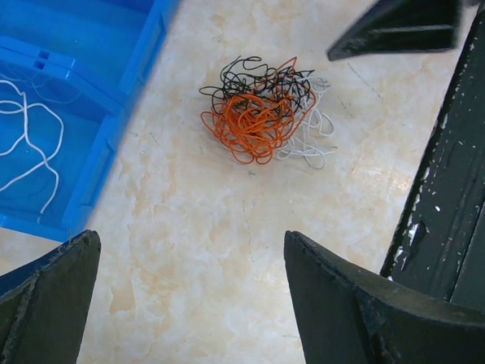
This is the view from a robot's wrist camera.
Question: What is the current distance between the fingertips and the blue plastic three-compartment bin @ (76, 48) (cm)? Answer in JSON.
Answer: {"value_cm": 38.3}

